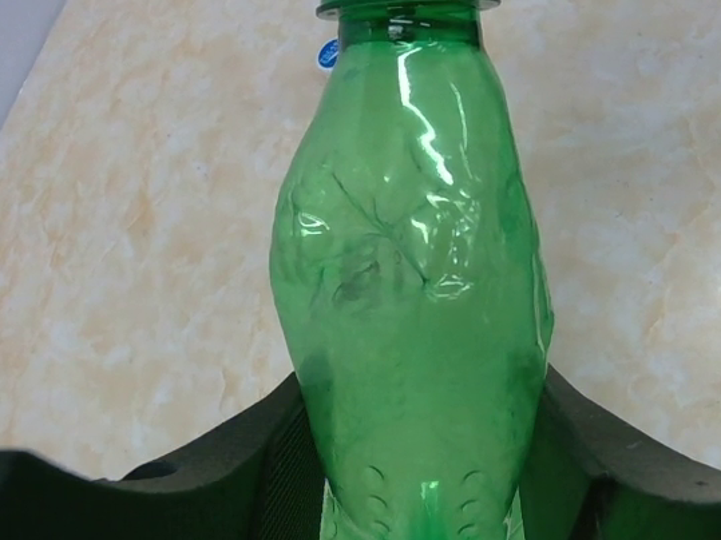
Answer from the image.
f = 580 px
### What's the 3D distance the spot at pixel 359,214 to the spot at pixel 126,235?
My estimate is 42.7 cm.

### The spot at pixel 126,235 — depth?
Maybe 48.0 cm.

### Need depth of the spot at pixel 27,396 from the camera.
Roughly 46.8 cm from the viewpoint.

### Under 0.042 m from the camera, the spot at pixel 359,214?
Nope.

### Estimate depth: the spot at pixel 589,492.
Roughly 7.9 cm.

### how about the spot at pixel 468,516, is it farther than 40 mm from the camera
Yep.

